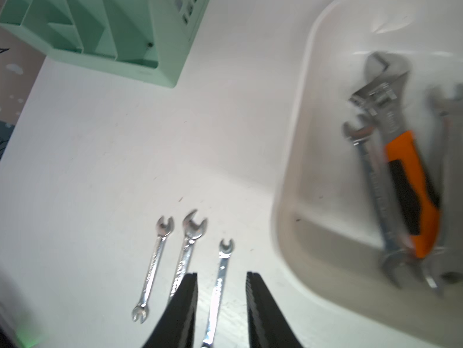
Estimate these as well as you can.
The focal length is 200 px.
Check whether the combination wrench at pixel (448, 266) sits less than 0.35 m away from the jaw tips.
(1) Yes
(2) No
(1) Yes
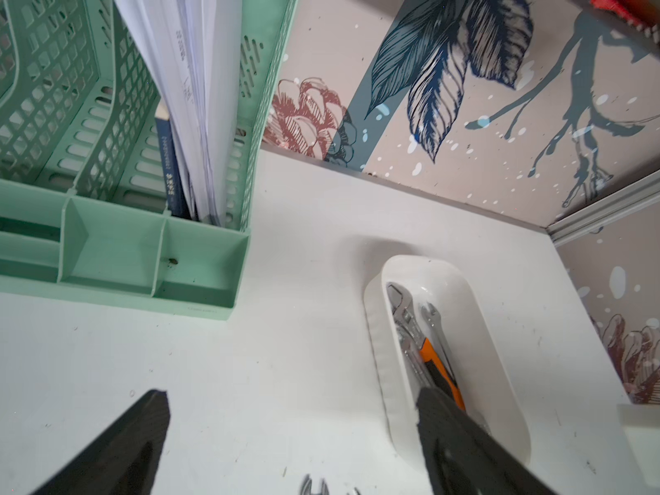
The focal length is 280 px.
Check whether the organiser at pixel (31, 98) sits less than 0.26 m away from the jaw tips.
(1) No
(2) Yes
(1) No
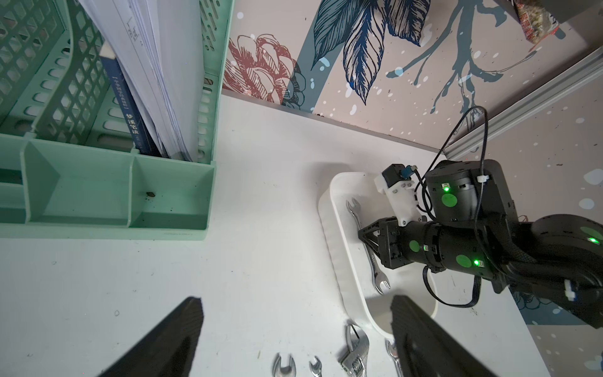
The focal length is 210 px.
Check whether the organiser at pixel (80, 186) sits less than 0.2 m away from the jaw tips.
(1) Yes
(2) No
(2) No
